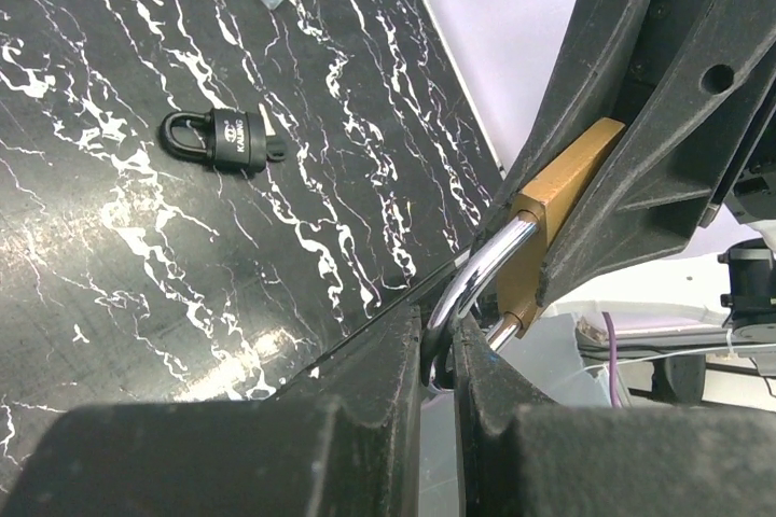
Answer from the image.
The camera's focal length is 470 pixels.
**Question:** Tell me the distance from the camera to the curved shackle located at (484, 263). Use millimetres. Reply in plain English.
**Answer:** Depth: 129 mm.

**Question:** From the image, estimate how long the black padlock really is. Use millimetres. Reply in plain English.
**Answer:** 117 mm.

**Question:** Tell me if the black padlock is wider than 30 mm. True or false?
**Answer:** True

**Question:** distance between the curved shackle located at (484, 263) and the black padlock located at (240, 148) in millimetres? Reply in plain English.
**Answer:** 388 mm or so.

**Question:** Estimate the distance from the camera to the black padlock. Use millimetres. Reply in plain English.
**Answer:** The camera is 440 mm from the black padlock.

